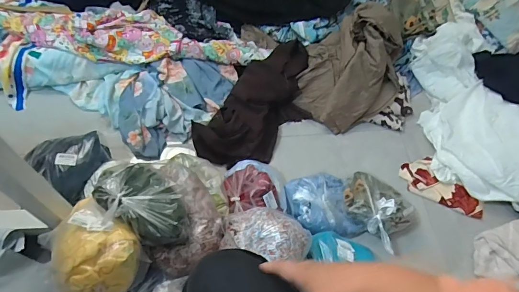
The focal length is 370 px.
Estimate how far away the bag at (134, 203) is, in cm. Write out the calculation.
Endpoints: (106, 169), (186, 240)
Actual span: about 24.2 cm
Span in pixels = sqrt((186 - 106)^2 + (240 - 169)^2) = 107 px
Depth = focal length * actual span / span in pixels = 370 * 24.2 / 107 = 83.7 cm
